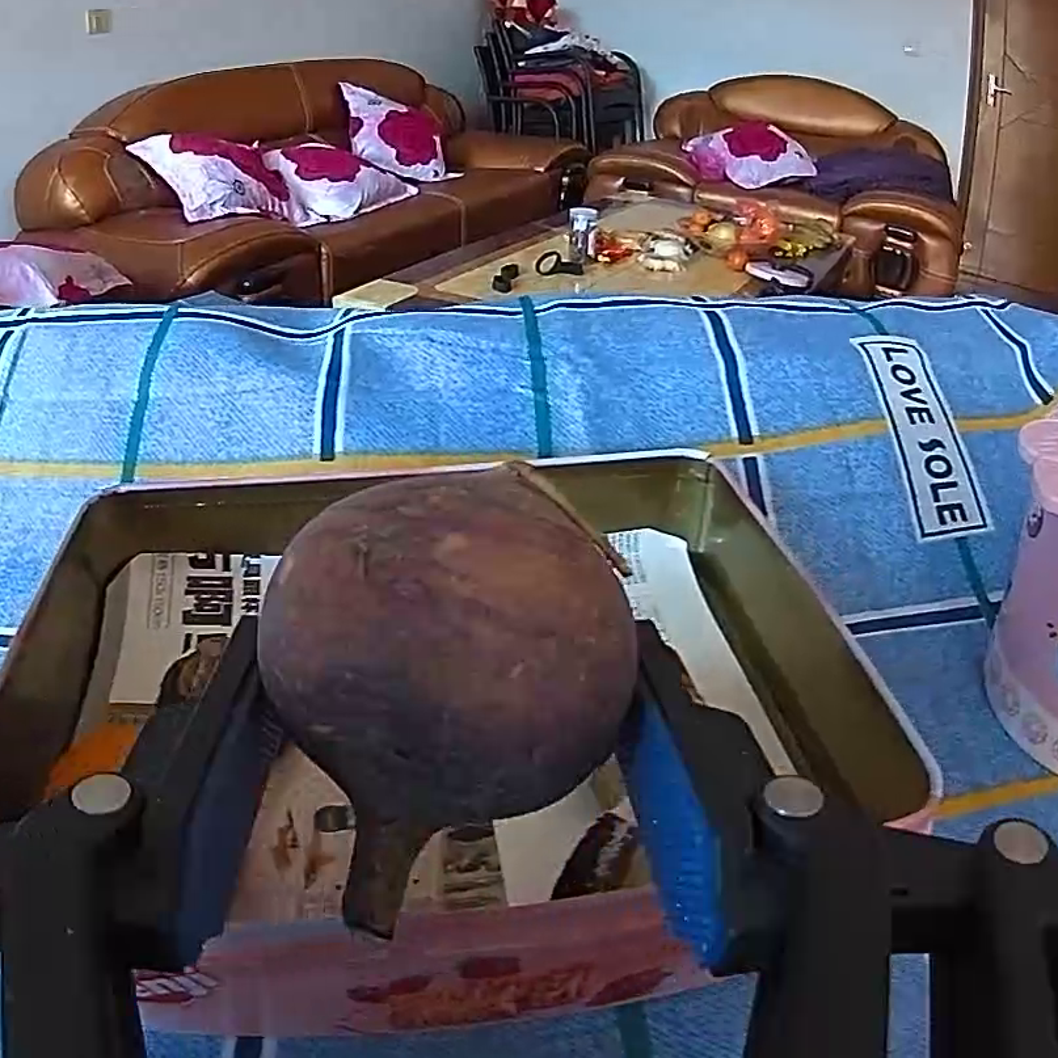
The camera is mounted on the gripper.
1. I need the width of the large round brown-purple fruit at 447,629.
0.043 m wide.
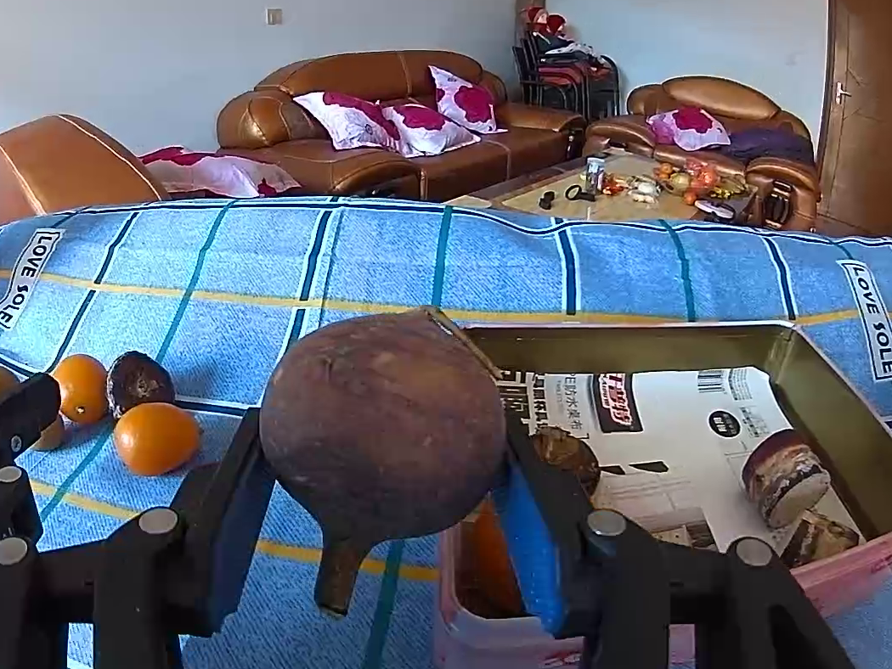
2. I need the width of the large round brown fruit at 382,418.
0.043 m wide.
